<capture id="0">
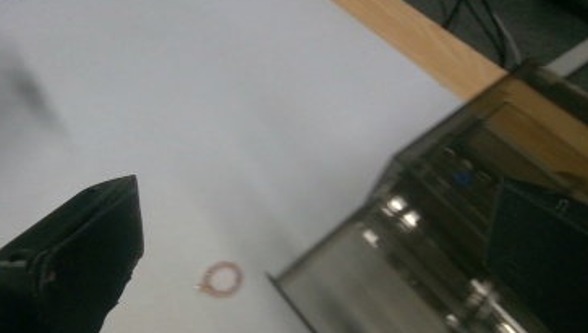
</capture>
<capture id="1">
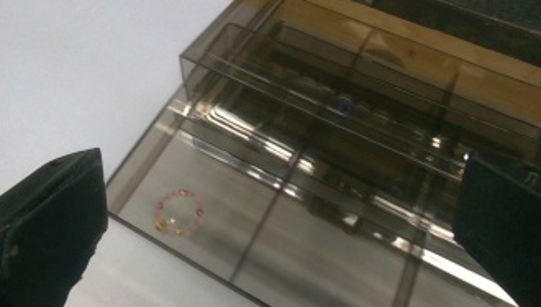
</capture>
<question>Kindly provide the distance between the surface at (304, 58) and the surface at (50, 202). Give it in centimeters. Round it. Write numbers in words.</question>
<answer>Twenty-seven centimetres</answer>
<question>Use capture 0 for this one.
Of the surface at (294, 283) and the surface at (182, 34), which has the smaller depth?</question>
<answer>The surface at (294, 283)</answer>
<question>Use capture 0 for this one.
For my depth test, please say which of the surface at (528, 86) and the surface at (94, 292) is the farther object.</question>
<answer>The surface at (528, 86)</answer>
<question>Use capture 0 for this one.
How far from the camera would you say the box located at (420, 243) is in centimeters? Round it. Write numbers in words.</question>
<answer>Twenty-two centimetres</answer>
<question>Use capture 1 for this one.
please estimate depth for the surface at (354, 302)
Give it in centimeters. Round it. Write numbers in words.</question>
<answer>Twenty-four centimetres</answer>
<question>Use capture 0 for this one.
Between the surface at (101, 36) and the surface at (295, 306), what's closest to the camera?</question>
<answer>The surface at (295, 306)</answer>
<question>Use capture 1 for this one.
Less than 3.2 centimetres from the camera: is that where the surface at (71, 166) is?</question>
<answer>No</answer>
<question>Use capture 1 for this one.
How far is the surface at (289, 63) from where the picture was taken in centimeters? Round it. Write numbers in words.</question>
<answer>Thirty-one centimetres</answer>
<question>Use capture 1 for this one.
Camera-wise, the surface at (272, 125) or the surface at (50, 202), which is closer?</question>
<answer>The surface at (50, 202)</answer>
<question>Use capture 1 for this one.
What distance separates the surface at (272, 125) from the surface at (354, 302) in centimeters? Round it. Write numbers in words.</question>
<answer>Thirteen centimetres</answer>
